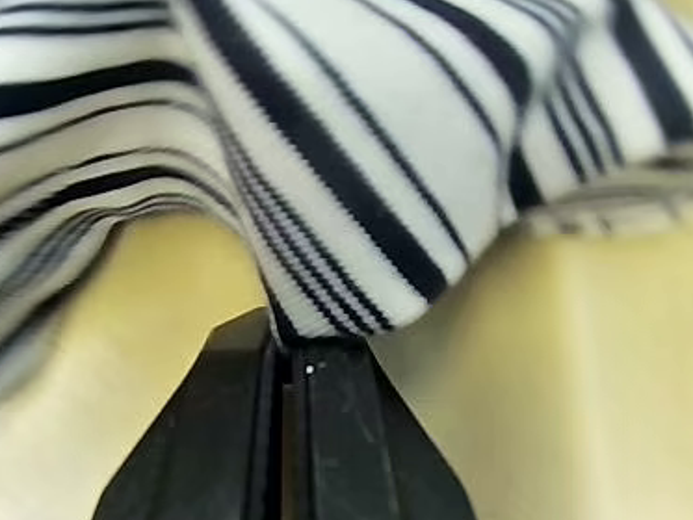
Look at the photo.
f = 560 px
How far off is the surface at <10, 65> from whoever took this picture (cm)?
7.7 centimeters
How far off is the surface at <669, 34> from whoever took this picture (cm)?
10.0 centimeters
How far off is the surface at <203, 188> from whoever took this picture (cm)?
9.5 centimeters
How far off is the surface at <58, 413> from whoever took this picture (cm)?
8.5 centimeters
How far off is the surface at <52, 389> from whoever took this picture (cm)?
8.7 centimeters
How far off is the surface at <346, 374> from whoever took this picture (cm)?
7.2 centimeters
